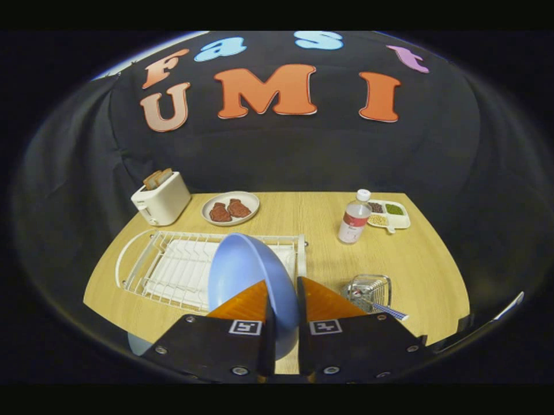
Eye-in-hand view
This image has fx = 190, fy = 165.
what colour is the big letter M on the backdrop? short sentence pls The letter M is orange.
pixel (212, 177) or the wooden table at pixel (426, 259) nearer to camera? the wooden table at pixel (426, 259)
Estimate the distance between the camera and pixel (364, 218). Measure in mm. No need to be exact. 393 millimeters
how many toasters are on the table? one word One
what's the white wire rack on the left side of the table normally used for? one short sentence It's used for holding washed dishes while they drain and dry.
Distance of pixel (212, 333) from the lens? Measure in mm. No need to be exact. 61 millimeters
